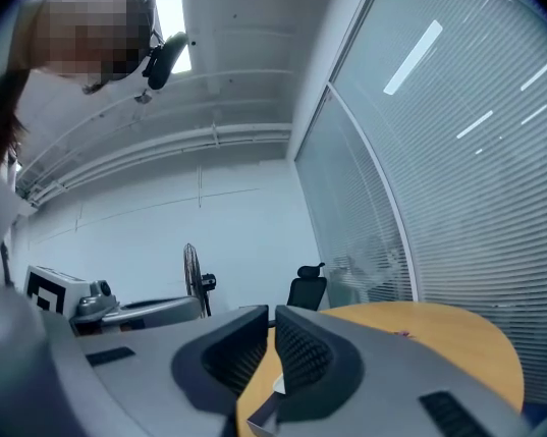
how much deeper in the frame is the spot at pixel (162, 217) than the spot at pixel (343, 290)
0.57 m
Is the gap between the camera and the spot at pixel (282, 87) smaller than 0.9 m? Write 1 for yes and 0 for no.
0
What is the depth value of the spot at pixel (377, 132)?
0.76 m
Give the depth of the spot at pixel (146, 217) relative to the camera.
1.84 m
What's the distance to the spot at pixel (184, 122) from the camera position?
2.15 m
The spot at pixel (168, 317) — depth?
0.11 m
